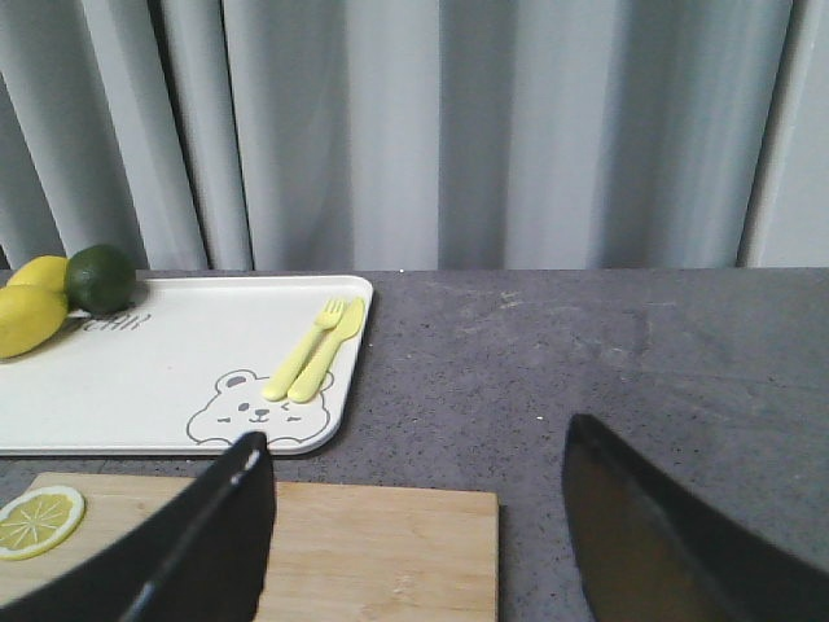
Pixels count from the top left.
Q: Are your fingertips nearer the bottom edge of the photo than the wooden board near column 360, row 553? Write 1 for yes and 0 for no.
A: 0
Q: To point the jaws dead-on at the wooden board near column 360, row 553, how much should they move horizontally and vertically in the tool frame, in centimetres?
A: left 3.4; down 20.5
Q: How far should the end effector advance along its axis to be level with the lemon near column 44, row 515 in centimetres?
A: 24.1
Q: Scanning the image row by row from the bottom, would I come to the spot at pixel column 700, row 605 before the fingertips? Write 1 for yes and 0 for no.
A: 1
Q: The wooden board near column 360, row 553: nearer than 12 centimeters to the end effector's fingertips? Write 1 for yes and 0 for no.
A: 0
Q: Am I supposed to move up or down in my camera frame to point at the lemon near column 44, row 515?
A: down
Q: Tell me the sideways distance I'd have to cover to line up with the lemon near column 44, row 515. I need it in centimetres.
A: left 24.2
